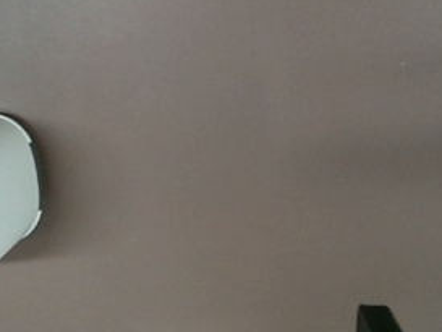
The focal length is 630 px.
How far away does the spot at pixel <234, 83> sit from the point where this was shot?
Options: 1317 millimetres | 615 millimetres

615 millimetres

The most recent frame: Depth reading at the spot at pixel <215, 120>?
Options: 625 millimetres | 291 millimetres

625 millimetres

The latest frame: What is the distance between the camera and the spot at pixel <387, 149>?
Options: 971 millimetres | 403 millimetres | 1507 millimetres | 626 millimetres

626 millimetres

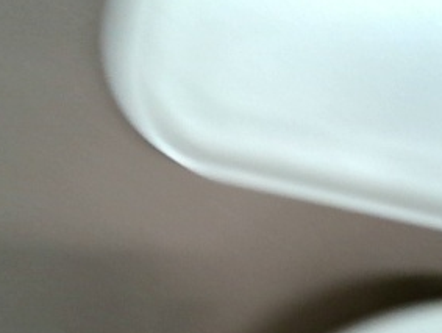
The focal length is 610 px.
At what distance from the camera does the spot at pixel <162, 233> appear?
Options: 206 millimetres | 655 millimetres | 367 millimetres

206 millimetres

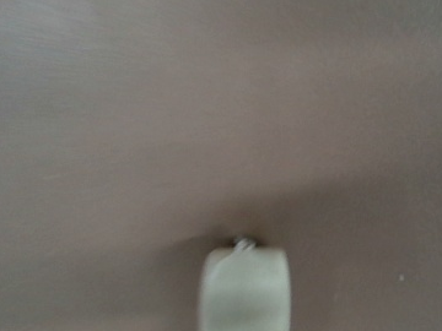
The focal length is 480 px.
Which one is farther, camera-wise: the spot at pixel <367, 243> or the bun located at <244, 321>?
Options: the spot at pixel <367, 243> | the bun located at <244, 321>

the spot at pixel <367, 243>

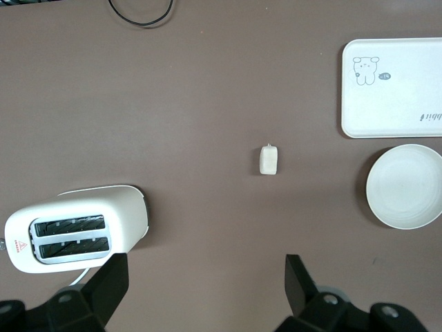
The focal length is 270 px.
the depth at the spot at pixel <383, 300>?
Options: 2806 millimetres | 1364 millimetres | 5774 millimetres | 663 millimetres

663 millimetres

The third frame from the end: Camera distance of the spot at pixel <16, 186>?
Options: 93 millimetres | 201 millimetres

201 millimetres

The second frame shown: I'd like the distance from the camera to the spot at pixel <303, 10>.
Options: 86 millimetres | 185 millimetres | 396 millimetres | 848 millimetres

185 millimetres

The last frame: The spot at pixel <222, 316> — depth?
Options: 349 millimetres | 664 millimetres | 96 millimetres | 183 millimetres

664 millimetres

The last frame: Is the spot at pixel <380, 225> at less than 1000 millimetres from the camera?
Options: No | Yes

Yes

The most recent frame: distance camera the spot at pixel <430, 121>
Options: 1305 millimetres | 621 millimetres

621 millimetres

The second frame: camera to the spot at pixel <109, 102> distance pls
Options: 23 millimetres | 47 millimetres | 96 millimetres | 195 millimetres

195 millimetres

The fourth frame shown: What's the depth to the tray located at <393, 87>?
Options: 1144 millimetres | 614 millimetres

614 millimetres

